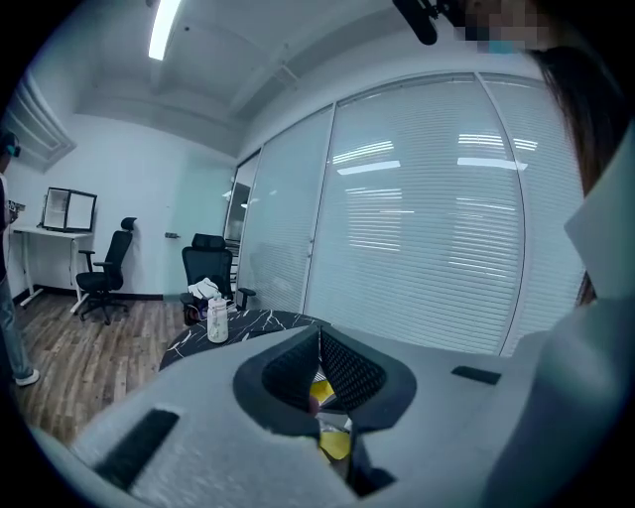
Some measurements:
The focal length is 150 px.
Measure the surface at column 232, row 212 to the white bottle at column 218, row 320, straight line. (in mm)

2331 mm

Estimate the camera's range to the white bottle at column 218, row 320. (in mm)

454 mm

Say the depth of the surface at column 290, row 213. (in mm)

1130 mm

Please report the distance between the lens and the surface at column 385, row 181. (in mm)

709 mm

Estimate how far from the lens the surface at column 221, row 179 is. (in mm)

2072 mm

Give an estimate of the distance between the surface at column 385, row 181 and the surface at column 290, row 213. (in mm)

715 mm

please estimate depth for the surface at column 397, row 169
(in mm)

669 mm

